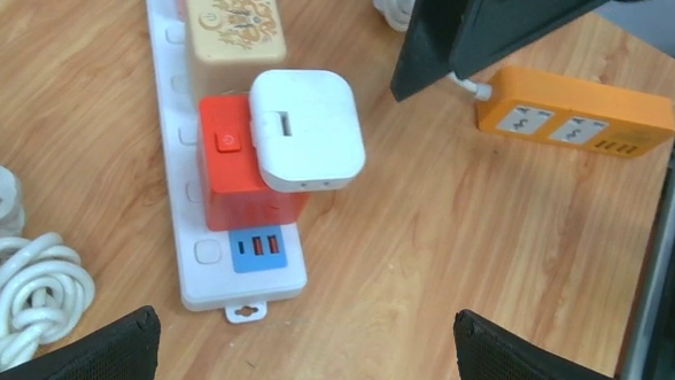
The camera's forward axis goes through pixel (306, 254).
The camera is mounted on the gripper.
Compute the offset of the white plug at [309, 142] from the fingertips (where they meet when closed) in the camera frame, x right, y down, z forward, in inches. [0.1, -3.0, 4.3]
Could you estimate how far the white power strip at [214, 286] is from the gripper's fingertips in each direction? Please give signed x, y, z in inches, where the axes are x right, y down, z forward. [-2.2, 0.0, 6.0]
